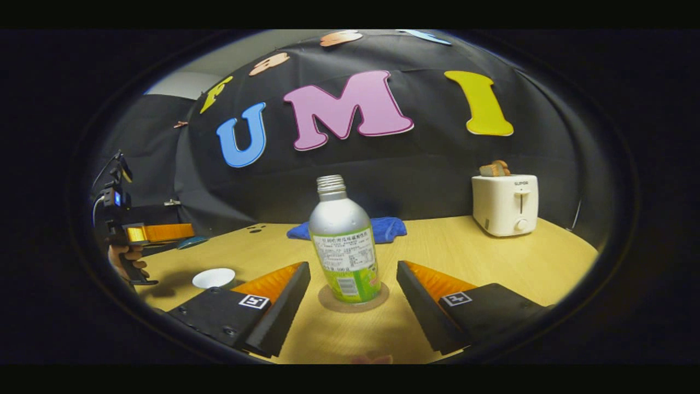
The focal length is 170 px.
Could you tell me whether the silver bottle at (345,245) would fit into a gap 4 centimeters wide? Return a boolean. false
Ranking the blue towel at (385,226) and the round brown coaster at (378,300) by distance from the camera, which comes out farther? blue towel
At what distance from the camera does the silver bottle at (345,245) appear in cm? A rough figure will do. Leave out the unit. 18
